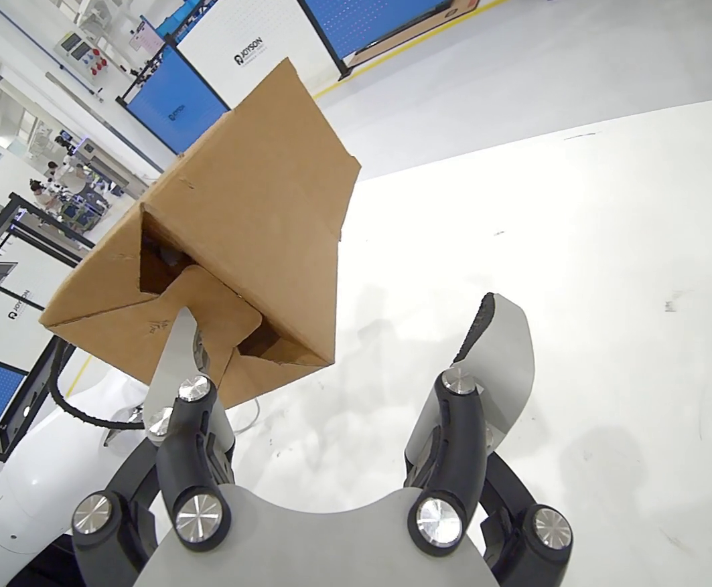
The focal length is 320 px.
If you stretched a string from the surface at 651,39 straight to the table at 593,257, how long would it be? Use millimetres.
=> That's roughly 1704 mm.
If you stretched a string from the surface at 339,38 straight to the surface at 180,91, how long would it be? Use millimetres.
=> That's roughly 1619 mm.
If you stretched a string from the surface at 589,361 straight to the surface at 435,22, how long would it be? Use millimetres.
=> That's roughly 2924 mm.
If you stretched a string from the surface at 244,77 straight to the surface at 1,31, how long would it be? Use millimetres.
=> That's roughly 1904 mm.
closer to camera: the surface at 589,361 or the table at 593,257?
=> The nearer one is the surface at 589,361.
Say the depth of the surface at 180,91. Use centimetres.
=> Approximately 294.7 cm.
